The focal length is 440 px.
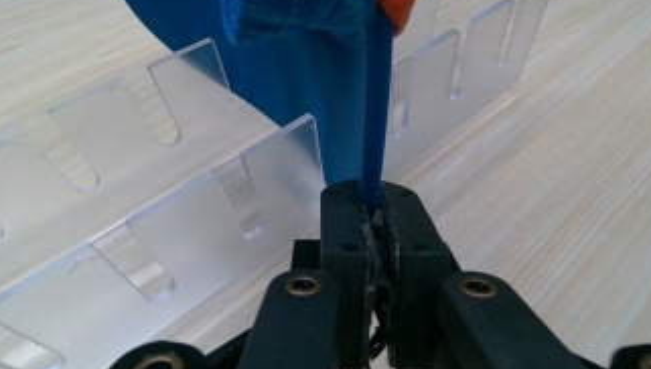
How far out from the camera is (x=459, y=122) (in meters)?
0.239

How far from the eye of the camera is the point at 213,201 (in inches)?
5.54

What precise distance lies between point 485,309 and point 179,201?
0.095 metres

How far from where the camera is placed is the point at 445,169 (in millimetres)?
224

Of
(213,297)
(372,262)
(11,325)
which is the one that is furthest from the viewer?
(213,297)

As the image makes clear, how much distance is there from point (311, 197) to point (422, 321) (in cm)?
10.3

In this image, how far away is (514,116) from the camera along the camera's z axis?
249 mm

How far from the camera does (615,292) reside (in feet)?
0.579

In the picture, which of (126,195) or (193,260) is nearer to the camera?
(193,260)

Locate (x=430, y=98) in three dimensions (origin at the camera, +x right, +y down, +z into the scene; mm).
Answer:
(48, -39, 201)

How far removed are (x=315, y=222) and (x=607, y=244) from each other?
0.129 m

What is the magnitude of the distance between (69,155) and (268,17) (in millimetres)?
129

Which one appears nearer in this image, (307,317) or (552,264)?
(307,317)

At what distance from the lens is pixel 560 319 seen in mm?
170

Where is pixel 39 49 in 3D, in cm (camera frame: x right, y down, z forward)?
(-20.1, -9.5, 31.2)

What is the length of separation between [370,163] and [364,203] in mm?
12

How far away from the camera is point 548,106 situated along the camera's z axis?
0.833 feet

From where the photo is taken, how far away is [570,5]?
32.8cm

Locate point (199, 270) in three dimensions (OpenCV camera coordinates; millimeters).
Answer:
(-45, 31, 157)

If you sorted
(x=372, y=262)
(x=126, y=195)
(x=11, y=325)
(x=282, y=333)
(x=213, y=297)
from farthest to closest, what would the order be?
(x=126, y=195), (x=213, y=297), (x=11, y=325), (x=372, y=262), (x=282, y=333)

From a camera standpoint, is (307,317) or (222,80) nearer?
(307,317)

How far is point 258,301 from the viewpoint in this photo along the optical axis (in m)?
0.179

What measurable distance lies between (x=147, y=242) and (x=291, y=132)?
0.185ft
